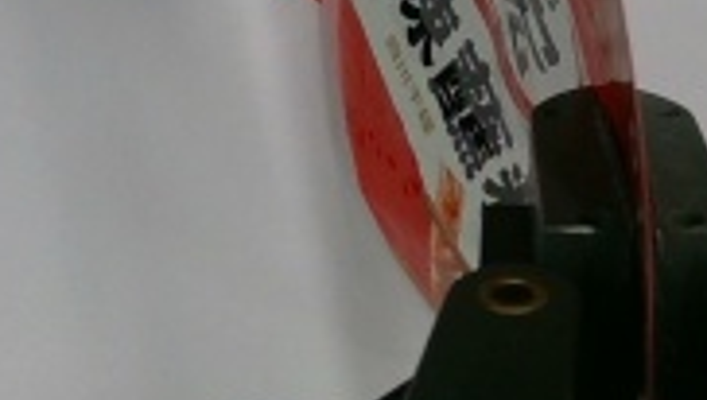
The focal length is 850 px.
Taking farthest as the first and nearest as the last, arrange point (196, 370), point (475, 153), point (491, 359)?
point (196, 370) → point (475, 153) → point (491, 359)

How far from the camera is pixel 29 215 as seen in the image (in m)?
0.290

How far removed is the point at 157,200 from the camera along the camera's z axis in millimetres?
287

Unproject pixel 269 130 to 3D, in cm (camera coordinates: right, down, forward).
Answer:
(-2.6, -2.3, 28.8)

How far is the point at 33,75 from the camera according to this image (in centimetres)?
29.7

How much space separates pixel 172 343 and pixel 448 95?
142 mm

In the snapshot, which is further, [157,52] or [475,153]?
[157,52]

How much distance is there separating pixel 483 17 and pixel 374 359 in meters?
0.153

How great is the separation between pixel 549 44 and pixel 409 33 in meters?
0.075

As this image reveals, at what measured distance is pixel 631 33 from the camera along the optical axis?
28.2cm

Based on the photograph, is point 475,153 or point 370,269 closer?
point 475,153

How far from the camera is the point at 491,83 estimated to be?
15.5 centimetres

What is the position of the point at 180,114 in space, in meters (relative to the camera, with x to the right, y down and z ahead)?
(-0.054, -0.029, 0.291)

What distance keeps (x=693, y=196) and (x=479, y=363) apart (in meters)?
0.030

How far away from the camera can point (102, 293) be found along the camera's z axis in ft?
0.932

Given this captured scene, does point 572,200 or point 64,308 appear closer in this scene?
point 572,200

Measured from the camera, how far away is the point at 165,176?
0.288 m

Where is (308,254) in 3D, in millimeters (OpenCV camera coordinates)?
(-13, 17, 281)

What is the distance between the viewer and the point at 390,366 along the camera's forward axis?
0.896 feet

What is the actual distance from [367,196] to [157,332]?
0.246ft

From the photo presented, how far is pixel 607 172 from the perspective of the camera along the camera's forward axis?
0.087 meters

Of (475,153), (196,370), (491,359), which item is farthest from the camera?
(196,370)
